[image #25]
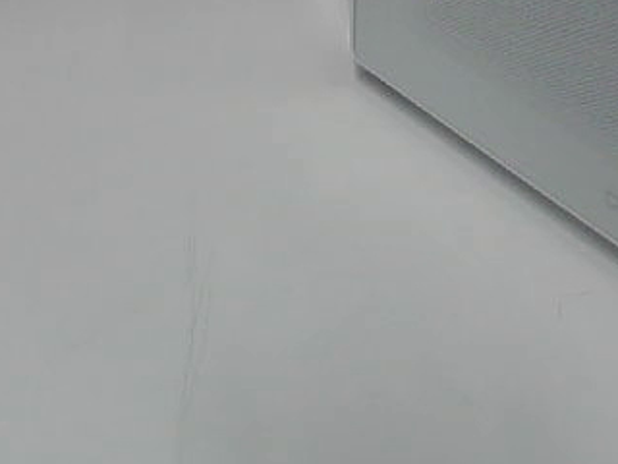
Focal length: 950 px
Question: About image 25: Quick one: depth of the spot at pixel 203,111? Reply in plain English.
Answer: 53.7 cm from the camera.

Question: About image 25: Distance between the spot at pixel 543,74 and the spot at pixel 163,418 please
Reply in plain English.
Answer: About 23.0 cm.

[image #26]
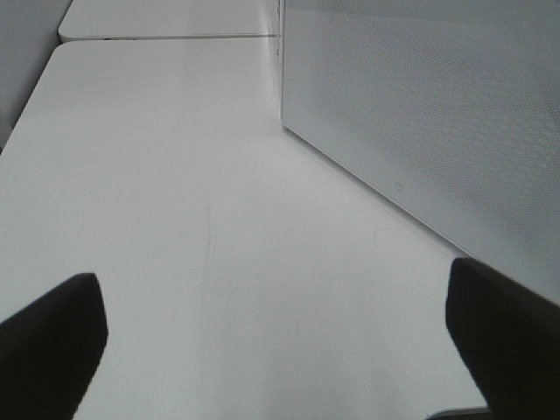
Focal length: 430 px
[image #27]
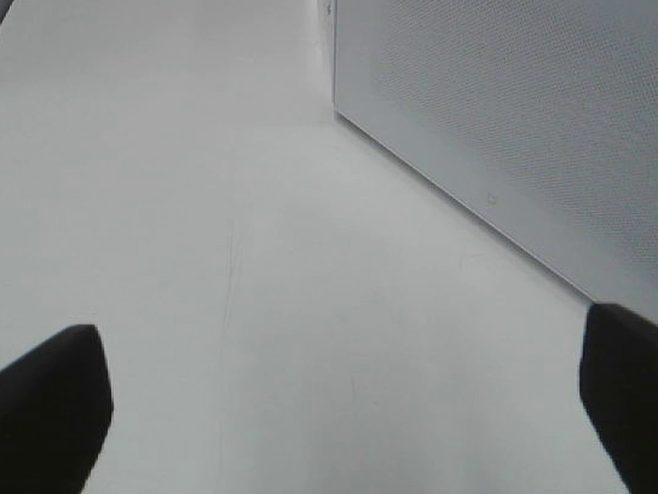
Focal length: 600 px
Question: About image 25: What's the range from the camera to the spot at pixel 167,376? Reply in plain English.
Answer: Maybe 42.3 cm.

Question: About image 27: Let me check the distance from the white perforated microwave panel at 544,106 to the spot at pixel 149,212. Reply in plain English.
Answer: roughly 29.5 cm

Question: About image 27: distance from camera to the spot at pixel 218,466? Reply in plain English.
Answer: The camera is 34.9 cm from the spot at pixel 218,466.

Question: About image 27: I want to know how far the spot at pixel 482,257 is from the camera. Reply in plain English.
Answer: Estimated at 43.6 cm.

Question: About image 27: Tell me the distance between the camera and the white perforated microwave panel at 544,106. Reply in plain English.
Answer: It's 34.0 cm away.

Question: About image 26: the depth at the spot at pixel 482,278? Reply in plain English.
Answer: 10.5 cm.

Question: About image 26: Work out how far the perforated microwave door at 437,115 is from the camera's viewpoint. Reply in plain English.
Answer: The depth is 36.4 cm.

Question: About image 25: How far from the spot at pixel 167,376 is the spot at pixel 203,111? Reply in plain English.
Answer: Approximately 17.4 cm.

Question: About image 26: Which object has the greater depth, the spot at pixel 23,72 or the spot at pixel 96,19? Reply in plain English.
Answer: That's the spot at pixel 96,19.

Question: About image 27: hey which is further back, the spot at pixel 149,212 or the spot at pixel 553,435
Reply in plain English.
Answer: The spot at pixel 149,212 is farther.

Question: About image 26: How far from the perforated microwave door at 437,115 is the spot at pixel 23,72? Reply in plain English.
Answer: roughly 59.8 cm

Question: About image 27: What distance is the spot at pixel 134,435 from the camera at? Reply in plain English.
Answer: It's roughly 36.1 cm from the lens.

